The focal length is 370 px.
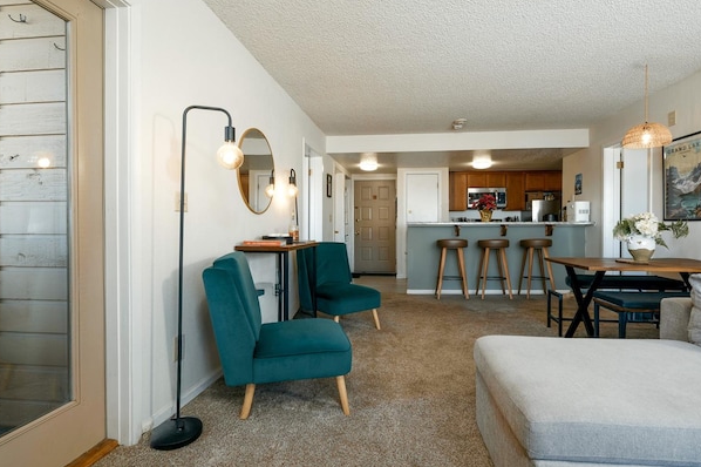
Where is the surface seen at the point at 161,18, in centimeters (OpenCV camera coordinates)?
(-93, -106, 182)

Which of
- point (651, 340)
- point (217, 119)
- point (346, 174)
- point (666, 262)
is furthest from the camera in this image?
point (346, 174)

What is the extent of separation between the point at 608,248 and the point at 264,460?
488 cm

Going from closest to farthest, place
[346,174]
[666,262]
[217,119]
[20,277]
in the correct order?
[20,277], [217,119], [666,262], [346,174]

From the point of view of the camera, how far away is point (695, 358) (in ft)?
4.49

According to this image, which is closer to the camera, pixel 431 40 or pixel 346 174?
pixel 431 40

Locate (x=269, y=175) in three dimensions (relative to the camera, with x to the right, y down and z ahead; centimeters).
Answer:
(-71, -51, 320)

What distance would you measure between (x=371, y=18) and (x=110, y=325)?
2.28 metres

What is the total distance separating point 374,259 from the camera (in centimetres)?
775

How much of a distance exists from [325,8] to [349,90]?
1.41 m

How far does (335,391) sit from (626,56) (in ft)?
11.1

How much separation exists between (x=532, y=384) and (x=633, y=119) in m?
4.25

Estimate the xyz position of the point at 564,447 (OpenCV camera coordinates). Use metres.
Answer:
(0.59, 0.59, 0.99)

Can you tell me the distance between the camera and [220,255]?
2.41 metres

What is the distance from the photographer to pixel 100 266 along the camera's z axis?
62.9 inches

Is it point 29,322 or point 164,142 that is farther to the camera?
point 164,142

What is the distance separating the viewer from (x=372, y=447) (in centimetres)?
159

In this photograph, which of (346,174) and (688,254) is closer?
(688,254)

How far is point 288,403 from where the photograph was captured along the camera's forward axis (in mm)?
2017

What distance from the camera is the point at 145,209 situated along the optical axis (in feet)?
5.59

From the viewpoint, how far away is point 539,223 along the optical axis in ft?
16.6

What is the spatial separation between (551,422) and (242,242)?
2.23m

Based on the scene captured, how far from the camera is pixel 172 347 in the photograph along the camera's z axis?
1.93m
